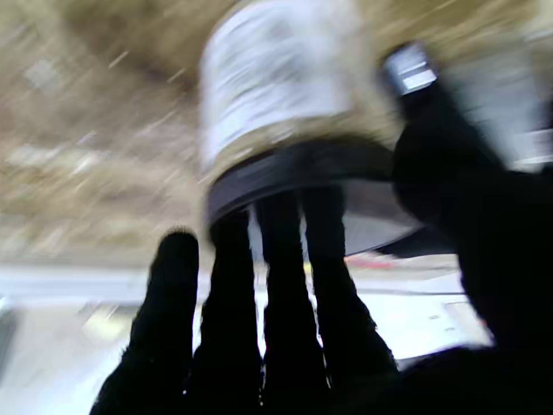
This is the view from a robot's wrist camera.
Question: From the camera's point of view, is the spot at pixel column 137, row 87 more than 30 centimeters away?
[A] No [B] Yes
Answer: [A] No

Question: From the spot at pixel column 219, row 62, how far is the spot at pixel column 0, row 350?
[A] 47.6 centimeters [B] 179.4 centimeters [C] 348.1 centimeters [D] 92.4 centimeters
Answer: [A] 47.6 centimeters

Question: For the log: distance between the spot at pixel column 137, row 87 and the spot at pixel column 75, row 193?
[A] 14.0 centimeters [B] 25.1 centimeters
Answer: [A] 14.0 centimeters

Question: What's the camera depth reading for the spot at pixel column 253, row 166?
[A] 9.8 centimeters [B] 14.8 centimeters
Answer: [A] 9.8 centimeters

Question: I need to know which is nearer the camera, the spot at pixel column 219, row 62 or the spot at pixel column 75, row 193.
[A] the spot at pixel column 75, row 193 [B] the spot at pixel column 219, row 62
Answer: [B] the spot at pixel column 219, row 62

